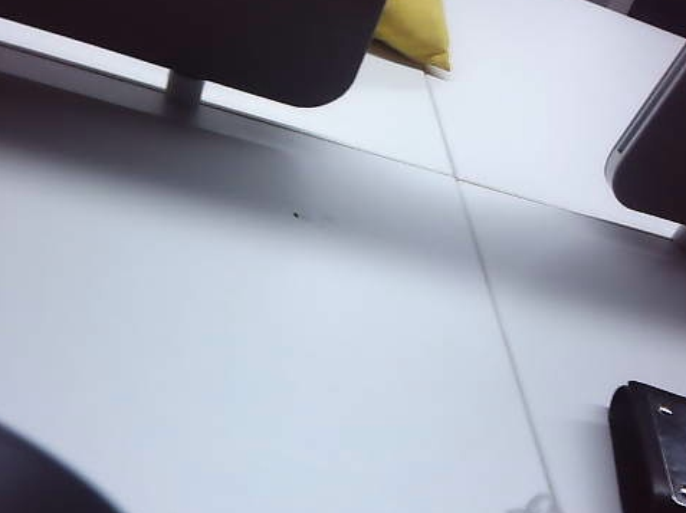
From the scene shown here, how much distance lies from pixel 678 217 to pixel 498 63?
29.9cm

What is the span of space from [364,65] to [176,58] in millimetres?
229

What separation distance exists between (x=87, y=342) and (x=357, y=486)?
4.84 inches

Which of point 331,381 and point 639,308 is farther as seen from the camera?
point 639,308

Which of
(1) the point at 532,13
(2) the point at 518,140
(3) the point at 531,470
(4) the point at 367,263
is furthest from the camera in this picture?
(1) the point at 532,13

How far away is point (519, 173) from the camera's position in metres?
0.53

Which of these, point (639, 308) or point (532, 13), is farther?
point (532, 13)

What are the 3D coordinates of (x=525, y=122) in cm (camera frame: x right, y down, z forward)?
(16.9, -12.3, 61.5)

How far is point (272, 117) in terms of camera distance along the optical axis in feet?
1.51

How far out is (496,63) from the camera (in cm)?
71.8

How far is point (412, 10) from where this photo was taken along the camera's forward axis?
606 mm

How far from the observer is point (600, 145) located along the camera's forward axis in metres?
0.63

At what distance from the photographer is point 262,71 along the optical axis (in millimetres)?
410

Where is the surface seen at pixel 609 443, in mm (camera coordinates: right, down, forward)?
(129, 91, 321)

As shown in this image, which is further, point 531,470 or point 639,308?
point 639,308

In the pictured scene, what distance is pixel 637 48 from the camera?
98.0 centimetres

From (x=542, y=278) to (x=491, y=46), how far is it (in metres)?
0.42

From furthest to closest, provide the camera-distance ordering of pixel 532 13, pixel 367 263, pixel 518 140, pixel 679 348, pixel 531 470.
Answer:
1. pixel 532 13
2. pixel 518 140
3. pixel 679 348
4. pixel 367 263
5. pixel 531 470

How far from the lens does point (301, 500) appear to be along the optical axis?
0.24m

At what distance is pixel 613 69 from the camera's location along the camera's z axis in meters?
0.85

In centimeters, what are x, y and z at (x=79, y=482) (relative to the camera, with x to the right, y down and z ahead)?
(-9.0, 7.7, 21.9)

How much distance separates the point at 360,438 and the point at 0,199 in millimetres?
203

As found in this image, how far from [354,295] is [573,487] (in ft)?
0.45
